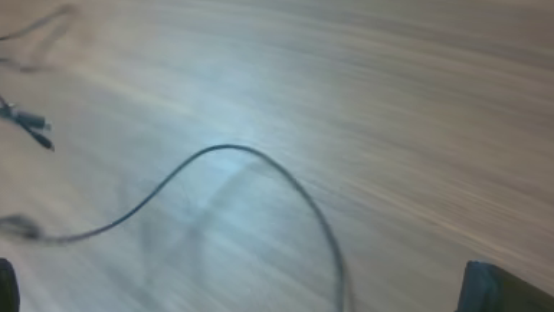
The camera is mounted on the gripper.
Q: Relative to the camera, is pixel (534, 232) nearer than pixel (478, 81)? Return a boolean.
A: true
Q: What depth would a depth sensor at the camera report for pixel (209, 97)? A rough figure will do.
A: about 48 centimeters
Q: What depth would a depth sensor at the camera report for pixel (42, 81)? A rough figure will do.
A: about 59 centimeters
